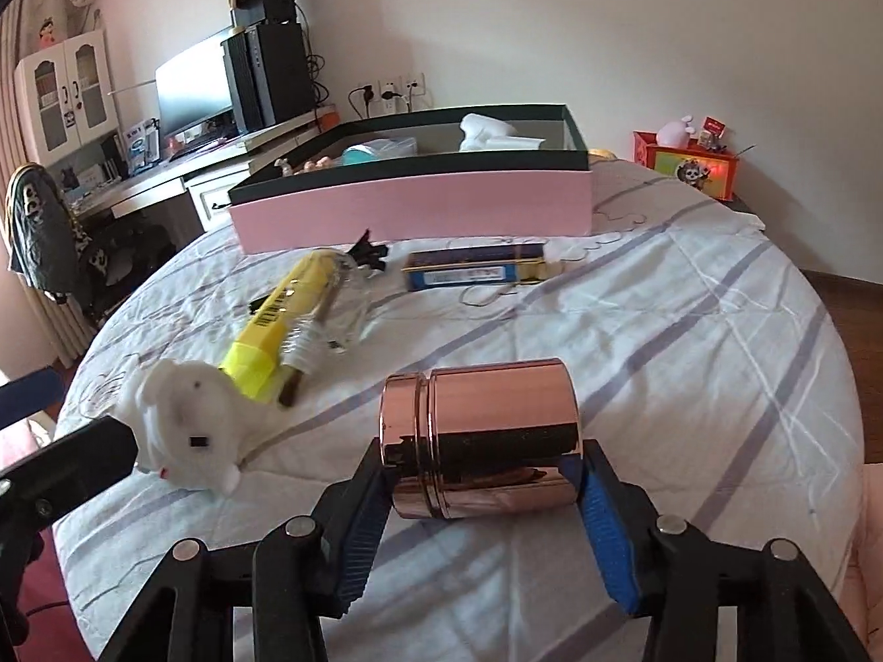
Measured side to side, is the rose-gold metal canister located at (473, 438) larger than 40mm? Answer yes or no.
Yes
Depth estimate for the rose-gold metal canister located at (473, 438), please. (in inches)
Around 3.9in
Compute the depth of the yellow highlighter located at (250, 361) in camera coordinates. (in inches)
Around 6.5in
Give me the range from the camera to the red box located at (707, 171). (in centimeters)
Around 105.6cm
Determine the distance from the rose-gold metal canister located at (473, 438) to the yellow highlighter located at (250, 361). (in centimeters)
Around 12.3cm
